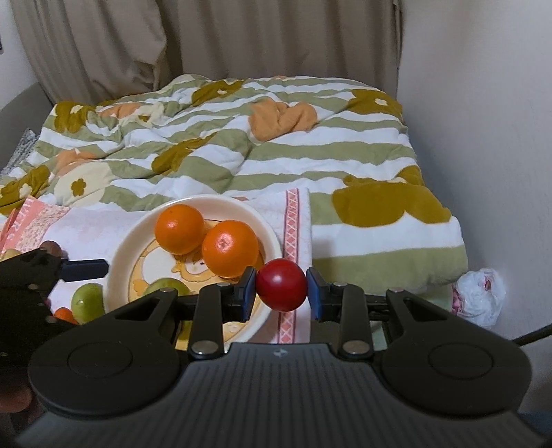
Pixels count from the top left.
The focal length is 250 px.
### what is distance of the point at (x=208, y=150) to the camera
The camera is separated from the point at (x=208, y=150) by 26.2 in.

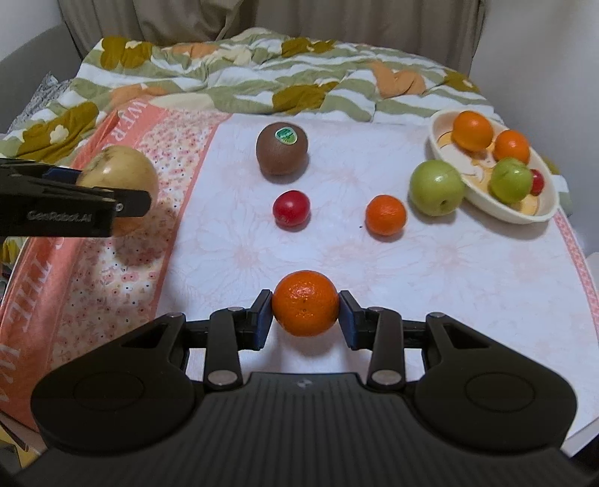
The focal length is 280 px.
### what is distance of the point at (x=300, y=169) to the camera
The camera is separated from the point at (x=300, y=169) by 11.3 in.

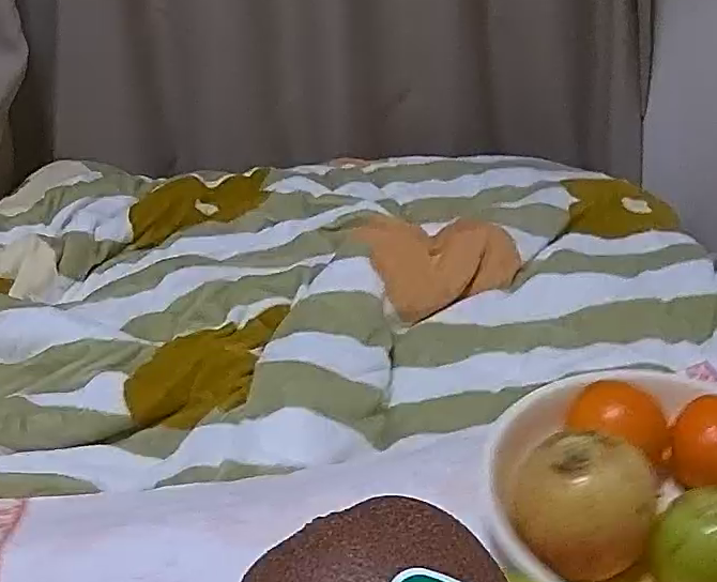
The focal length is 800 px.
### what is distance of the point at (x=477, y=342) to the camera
The camera is separated from the point at (x=477, y=342) by 35.5 in.

